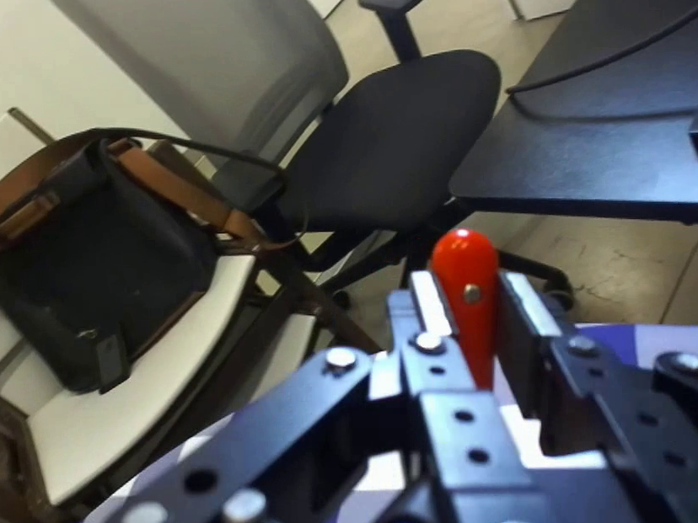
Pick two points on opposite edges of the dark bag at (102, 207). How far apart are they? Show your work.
Physical size ≈ 29.2 cm
Opposite edges: (45, 148), (194, 301)
Size in the image = √((194 - 45)² + (301 - 148)²) = 214 px
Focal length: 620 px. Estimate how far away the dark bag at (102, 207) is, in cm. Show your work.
Depth = focal length · physical size / size in the image = 620 · 29.2 / 214 = 84.6 cm
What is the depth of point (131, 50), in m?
1.00
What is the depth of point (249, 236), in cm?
89.9
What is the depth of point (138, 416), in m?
0.83
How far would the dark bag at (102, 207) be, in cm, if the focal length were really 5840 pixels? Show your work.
Depth = focal length · physical size / size in the image = 5840 · 29.2 / 214 = 796.9 cm
